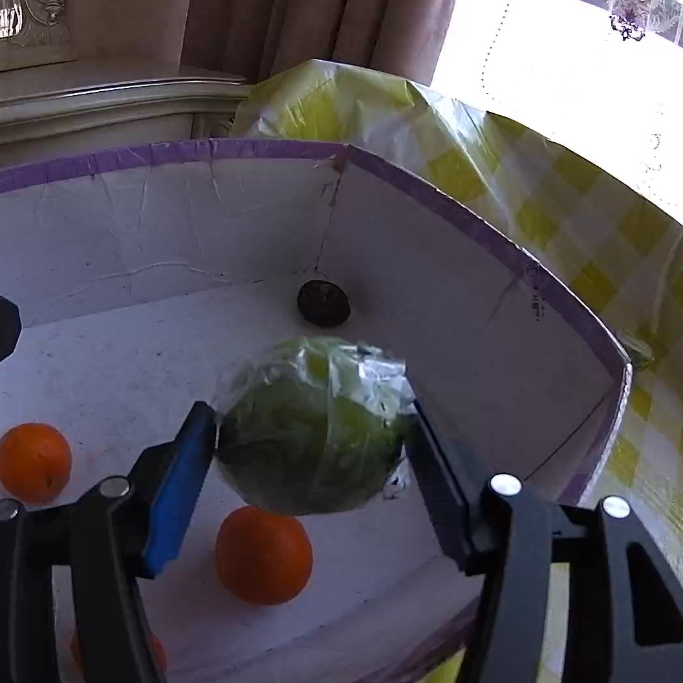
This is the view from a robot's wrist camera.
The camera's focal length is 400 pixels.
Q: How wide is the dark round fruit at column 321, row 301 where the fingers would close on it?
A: For the dark round fruit at column 321, row 301, the width is 4.2 centimetres.
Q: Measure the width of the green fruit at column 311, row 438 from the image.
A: The green fruit at column 311, row 438 is approximately 4.6 centimetres in width.
